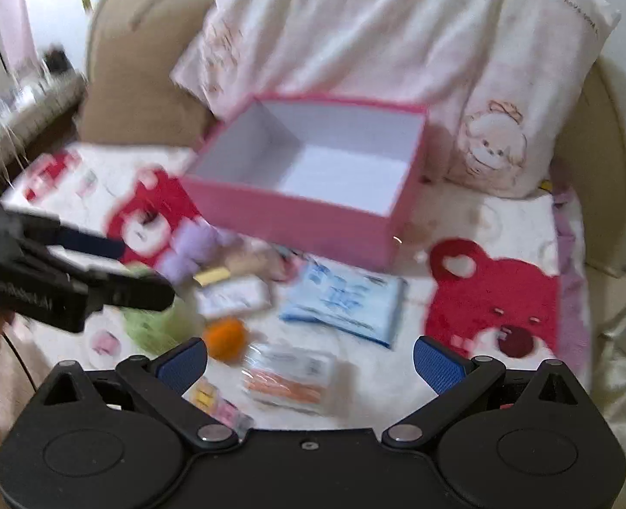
**Question:** From the camera, how far is the spot at (225, 337)?
**Answer:** about 32.1cm

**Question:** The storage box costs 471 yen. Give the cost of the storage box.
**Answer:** 471 yen

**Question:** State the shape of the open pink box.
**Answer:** rectangular

**Question:** Using depth, how far is the spot at (225, 337) from the surface at (463, 286)?
**Answer:** about 27.3cm

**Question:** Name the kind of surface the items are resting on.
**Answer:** a bed with a printed sheet

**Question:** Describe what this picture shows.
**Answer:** A robot gripper faces an open pink box and an assortment of small items, including a light blue packet, on a bed with a red bear print, with a pillow behind them.

**Question:** Which is at less depth: the surface at (300, 110) or the pink printed pillow at (400, 46)?
**Answer:** the pink printed pillow at (400, 46)

**Question:** Measure how far the pink printed pillow at (400, 46) and the surface at (391, 134) are from each other.
**Answer:** about 13.6cm

